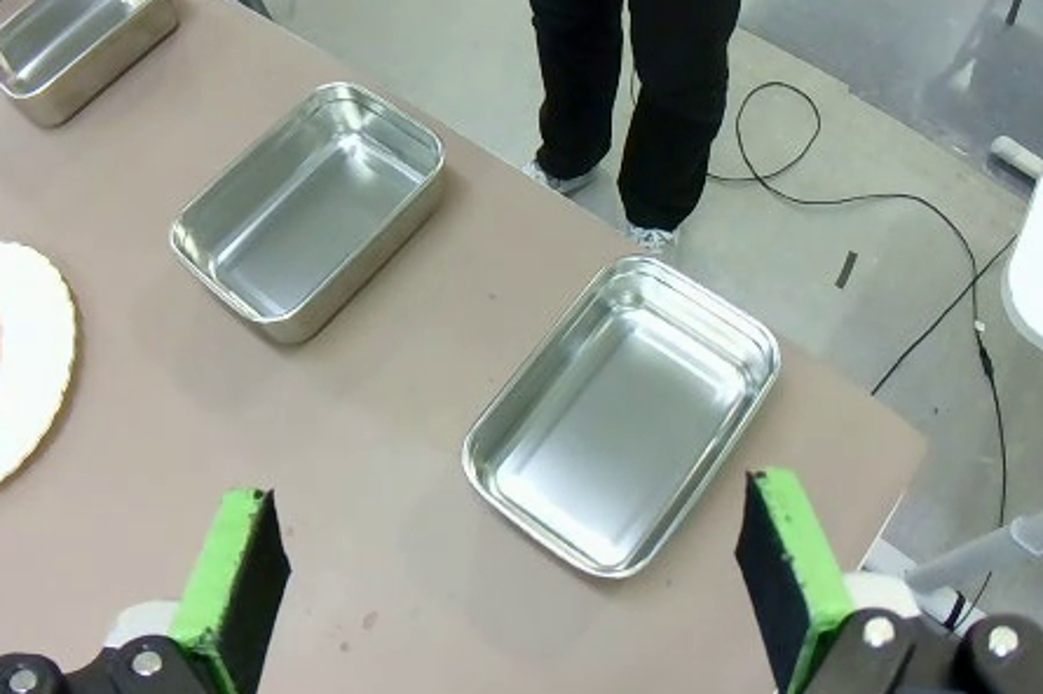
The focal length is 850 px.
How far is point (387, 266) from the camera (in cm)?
61.1
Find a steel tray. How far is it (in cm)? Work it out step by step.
Pixel: (603, 439)
Edges: (542, 347), (709, 480)
Size in the image = √((709 − 542)² + (480 − 347)²) = 213 px
True size ≈ 13.3 cm
Distance from the camera = focal length × true size ÷ size in the image = 850 × 13.3 ÷ 213 = 53.1 cm
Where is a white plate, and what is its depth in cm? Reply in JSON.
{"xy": [22, 280], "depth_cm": 62.2}
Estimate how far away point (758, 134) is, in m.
1.748
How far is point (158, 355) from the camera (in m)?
0.592
